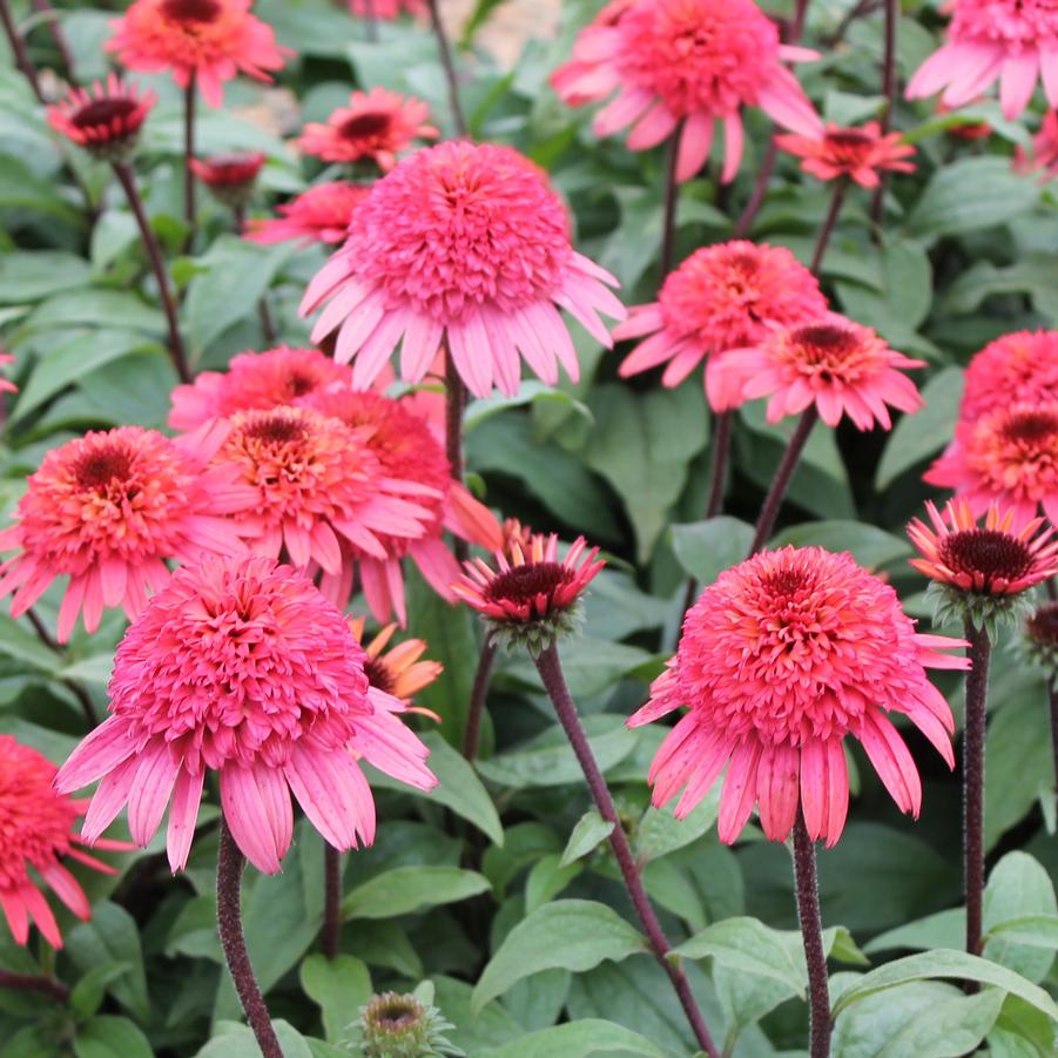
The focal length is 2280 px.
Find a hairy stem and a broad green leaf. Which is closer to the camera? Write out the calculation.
Hairy stem: at (813, 938), depth ≈ 52.8 cm
Broad green leaf: at (557, 944), depth ≈ 58.2 cm
Comparison: 52.8 < 58.2
Closer: hairy stem
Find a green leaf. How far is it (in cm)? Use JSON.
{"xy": [646, 450], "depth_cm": 86.0}
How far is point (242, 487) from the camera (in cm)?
60.7
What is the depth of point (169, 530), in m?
0.604
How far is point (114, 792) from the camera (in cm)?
49.9
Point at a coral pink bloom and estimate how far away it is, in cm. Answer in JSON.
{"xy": [242, 718], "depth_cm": 48.8}
